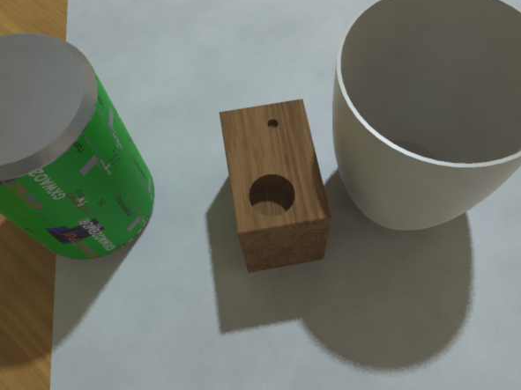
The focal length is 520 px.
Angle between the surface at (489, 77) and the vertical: 4 deg
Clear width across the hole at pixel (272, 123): 0.6 cm
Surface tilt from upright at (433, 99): 10 deg
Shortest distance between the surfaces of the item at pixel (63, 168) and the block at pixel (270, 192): 4.7 cm
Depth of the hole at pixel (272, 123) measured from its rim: 0.4 cm
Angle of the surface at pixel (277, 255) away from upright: 0 deg
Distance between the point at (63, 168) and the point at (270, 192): 9.6 cm
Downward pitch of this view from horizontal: 66 deg
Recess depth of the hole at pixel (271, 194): 1.5 cm
